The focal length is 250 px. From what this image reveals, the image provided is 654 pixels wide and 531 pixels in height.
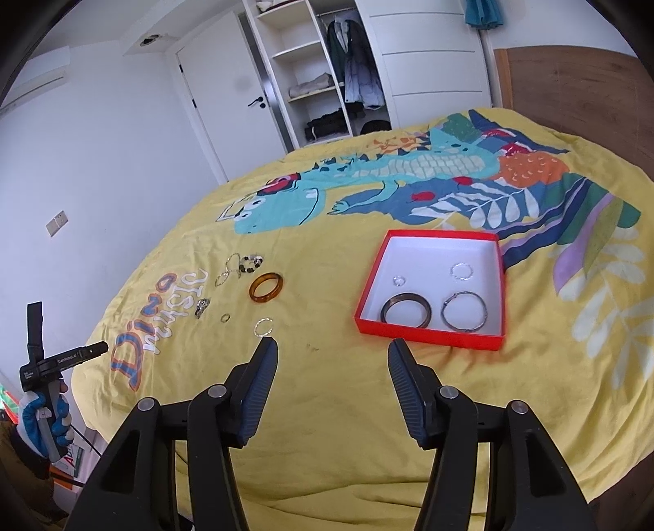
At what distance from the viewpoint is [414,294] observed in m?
0.375

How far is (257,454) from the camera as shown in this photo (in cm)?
25.6

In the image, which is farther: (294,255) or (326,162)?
(326,162)

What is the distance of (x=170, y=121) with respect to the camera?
1.684 m

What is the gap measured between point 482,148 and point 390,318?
0.747 meters

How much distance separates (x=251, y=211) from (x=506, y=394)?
2.838ft

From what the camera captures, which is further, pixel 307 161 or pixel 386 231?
pixel 307 161

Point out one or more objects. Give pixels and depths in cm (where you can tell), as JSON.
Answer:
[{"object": "dark bangle", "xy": [406, 311]}, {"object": "silver hoop", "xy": [466, 311]}, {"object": "wooden headboard", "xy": [572, 90]}, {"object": "red box", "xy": [429, 337], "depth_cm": 30.4}]

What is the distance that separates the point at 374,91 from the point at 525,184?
127.5 cm

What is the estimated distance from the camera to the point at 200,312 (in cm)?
50.4

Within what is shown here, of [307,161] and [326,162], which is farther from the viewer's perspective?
[307,161]

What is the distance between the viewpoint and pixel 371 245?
0.497m

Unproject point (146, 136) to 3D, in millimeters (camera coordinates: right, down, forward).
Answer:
(-1605, -1231, 1463)

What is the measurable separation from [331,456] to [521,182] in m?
0.698

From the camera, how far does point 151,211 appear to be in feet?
5.296

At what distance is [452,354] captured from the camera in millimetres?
291

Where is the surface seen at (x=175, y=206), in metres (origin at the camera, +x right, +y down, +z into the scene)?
(-1.409, -0.652, 1.871)

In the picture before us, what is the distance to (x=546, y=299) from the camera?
0.268 metres
